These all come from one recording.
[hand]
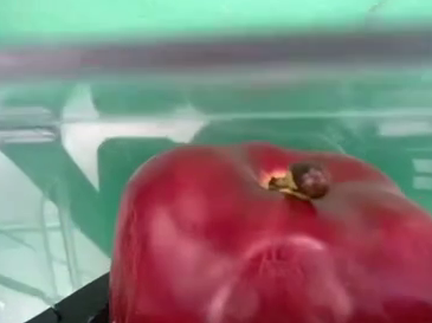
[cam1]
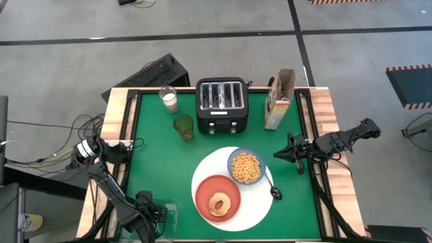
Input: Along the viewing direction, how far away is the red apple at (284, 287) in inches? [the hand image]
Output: 2.4 in or so.
